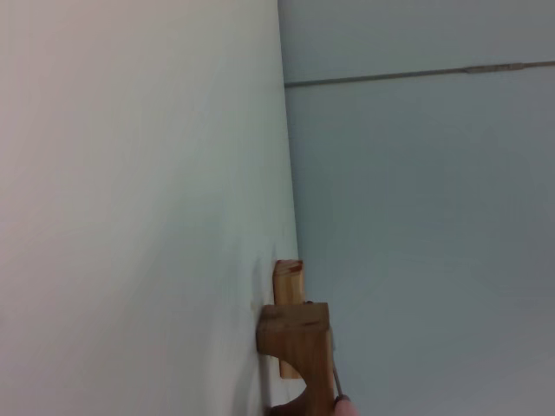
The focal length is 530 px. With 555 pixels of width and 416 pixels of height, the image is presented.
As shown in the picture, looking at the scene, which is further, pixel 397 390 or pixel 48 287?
pixel 397 390

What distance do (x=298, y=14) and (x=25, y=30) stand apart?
434 mm

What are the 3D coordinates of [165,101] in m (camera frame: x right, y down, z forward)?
(-0.023, -0.023, 0.113)

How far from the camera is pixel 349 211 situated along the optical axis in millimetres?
514

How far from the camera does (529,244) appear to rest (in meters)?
0.503

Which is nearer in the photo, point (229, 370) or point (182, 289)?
point (182, 289)

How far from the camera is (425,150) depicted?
0.487m

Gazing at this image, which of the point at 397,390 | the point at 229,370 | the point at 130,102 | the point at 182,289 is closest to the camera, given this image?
the point at 130,102

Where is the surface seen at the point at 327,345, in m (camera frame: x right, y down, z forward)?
(0.022, 0.052, 0.205)

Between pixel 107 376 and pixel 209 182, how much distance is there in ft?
0.263

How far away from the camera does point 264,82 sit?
317mm

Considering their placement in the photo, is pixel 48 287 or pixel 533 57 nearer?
pixel 48 287

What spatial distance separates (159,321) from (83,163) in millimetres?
39

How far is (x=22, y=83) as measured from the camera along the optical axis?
0.198ft

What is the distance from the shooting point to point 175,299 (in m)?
0.112

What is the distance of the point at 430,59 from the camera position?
46.5 centimetres

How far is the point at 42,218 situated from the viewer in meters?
0.062

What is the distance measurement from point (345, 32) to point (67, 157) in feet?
1.421

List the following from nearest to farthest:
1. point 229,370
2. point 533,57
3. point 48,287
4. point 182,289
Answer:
point 48,287 < point 182,289 < point 229,370 < point 533,57

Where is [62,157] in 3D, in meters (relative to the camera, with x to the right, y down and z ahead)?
(-0.027, -0.007, 0.068)

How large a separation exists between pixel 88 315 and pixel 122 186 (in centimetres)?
2.3

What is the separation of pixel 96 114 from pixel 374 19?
426 mm

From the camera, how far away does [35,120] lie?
6.2 centimetres
